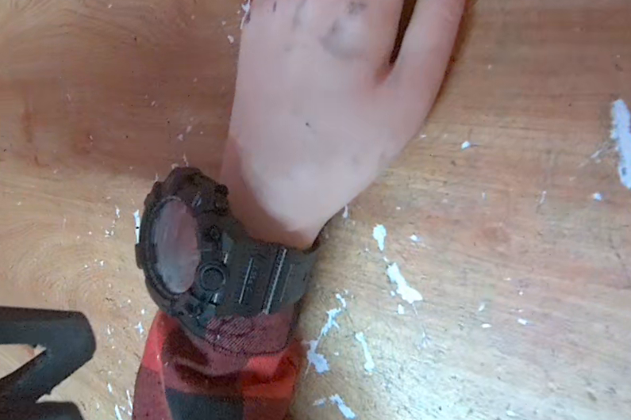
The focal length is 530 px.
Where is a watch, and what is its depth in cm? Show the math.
Position in the image: (212, 272)
Endpoints: (140, 220), (291, 306)
Size in the image = √((291 - 140)² + (306 - 220)²) = 174 px
Real size ≈ 7.2 cm
Depth = focal length · real size / size in the image = 530 · 7.2 / 174 = 21.9 cm
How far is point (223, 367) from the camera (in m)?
0.211
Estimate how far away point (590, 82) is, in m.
0.174
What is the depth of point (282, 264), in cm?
20.9
